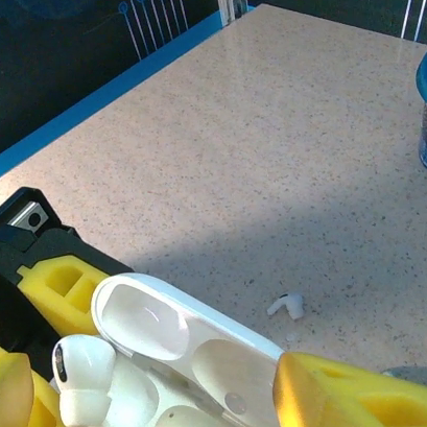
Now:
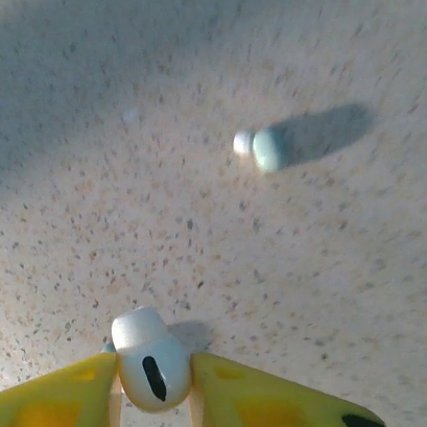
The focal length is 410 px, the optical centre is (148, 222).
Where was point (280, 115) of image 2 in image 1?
[397, 362]
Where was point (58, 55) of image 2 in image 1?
[241, 284]
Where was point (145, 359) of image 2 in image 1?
moved
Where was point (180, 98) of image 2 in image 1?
[326, 334]
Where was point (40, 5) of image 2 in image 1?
[229, 247]
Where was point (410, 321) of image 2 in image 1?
out of view
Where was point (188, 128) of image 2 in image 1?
[332, 356]
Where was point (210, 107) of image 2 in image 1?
[348, 345]
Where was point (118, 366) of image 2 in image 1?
on the gripper
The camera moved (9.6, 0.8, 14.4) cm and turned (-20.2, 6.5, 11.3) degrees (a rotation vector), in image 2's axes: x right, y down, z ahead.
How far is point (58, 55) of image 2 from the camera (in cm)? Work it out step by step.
Match in image 1: (241, 284)
Lens distortion: small
Corrected for the turn = (241, 284) rotated by (20.2, -6.5, -11.3) degrees = (190, 124)
Disparity in x = 190 − 58 = 132 px
Pixels from centre = 190 − 148 = 42 px
Depth = (focal length × move right − pixels from centre × move ahead) / disparity = (410 × 9.6 − 42 × 14.4) / 132 = (3936 − 604.8) / 132 = 3331.2 / 132 = 25.2 cm
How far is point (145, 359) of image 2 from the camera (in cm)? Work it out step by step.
Match in image 1: it moved, so can't triangulate
Depth ≈ 8.5 cm
